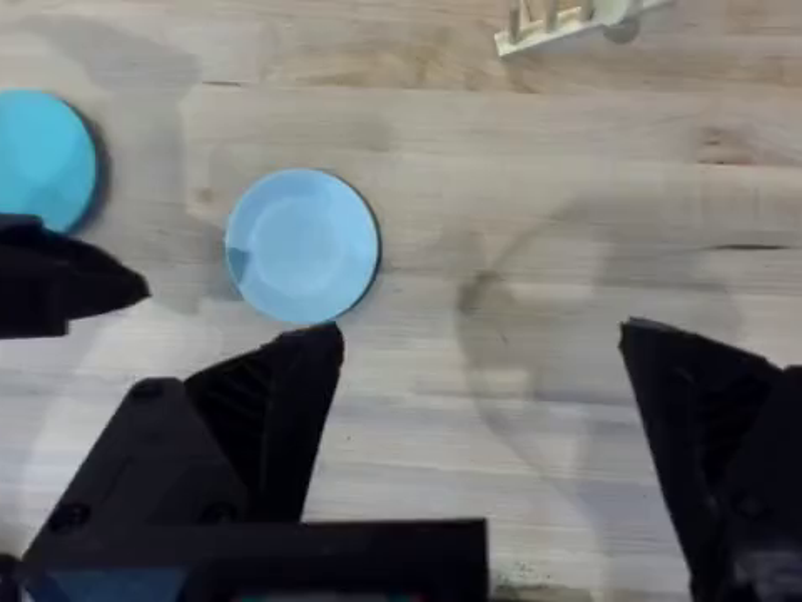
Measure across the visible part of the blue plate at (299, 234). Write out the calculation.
Physical span ≈ 11.7 cm
Opposite edges: (226, 246), (380, 246)
Span in the image = 380 - 226 = 154 px
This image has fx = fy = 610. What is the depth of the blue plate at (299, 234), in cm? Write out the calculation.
Distance = focal length × physical span / span in the image = 610 × 11.7 / 154 = 46.3 cm
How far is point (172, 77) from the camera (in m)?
0.46
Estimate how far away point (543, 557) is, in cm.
46.2
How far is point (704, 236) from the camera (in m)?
0.44
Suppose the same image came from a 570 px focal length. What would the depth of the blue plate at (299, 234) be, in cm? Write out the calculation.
Distance = focal length × physical span / span in the image = 570 × 11.7 / 154 = 43.3 cm
